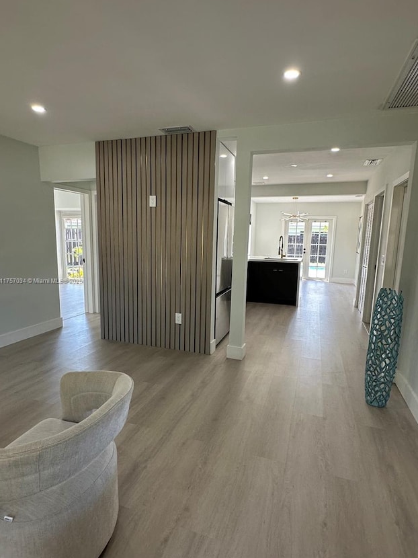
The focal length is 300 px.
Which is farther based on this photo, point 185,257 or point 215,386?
point 185,257

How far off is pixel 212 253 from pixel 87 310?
3.22 metres

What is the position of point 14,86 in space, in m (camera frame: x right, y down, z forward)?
(-1.50, -1.49, 2.37)

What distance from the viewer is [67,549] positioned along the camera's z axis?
3.81 feet

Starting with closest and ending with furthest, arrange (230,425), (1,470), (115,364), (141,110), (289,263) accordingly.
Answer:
1. (1,470)
2. (230,425)
3. (141,110)
4. (115,364)
5. (289,263)

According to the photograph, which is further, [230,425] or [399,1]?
[230,425]

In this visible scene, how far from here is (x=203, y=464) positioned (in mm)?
1929

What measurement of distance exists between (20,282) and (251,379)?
3.26m

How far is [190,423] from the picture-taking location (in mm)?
2349

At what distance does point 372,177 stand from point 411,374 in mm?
4552

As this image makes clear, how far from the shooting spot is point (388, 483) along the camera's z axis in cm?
180

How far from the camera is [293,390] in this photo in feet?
9.46

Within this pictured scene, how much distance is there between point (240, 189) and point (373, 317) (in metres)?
1.83

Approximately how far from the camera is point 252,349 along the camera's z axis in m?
3.90

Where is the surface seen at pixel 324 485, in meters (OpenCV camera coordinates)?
(0.68, 1.21, 1.77)

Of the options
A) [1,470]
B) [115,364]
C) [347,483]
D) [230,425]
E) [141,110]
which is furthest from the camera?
[115,364]

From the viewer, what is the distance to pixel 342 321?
17.1 feet

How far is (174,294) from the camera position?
12.3ft

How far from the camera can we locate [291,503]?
1.65 meters

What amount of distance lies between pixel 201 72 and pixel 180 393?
8.45 ft

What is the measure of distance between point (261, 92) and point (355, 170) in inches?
155

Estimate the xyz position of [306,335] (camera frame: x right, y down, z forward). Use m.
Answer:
(1.43, 0.83, 4.46)

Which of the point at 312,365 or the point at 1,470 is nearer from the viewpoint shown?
the point at 1,470
